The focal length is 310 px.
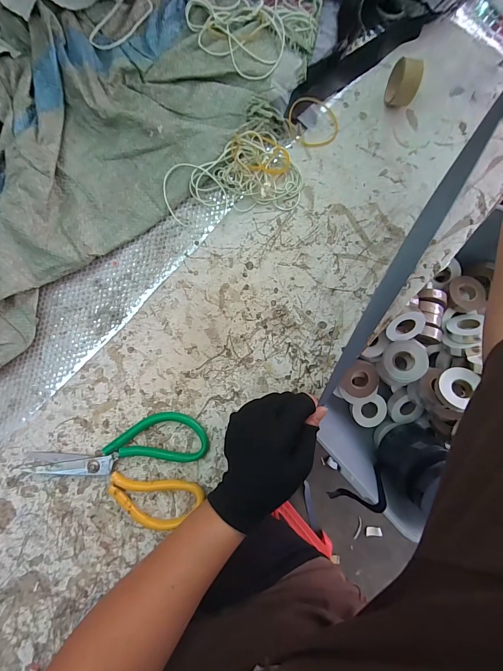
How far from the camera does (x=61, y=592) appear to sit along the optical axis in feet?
1.066

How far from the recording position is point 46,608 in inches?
12.72

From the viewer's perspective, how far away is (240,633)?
0.318 metres

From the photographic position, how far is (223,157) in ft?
1.136

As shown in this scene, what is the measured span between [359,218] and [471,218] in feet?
0.440

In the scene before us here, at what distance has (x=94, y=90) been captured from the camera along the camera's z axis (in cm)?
33.1

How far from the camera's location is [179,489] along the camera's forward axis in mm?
332

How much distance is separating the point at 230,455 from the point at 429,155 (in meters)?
0.422

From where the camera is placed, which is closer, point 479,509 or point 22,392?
point 479,509

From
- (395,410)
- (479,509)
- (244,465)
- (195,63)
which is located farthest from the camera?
(395,410)

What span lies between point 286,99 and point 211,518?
1.473 ft

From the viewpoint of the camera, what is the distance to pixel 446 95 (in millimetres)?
375

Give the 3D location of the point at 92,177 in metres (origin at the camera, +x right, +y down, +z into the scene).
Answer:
(-0.181, -0.180, 0.348)

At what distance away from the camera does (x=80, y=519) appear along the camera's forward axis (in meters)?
0.331

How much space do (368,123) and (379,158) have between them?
0.045 m

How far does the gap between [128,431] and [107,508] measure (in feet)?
0.279

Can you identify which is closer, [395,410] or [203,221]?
[203,221]

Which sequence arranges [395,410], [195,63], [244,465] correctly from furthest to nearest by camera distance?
1. [395,410]
2. [195,63]
3. [244,465]

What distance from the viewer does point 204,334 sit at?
0.349 m

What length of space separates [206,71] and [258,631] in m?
0.607

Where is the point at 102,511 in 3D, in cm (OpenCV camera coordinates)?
(-16.2, 19.1, 33.2)

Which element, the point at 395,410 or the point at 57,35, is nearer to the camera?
the point at 57,35

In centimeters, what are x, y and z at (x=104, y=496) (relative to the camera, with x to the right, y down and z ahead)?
(-16.0, 17.6, 33.3)
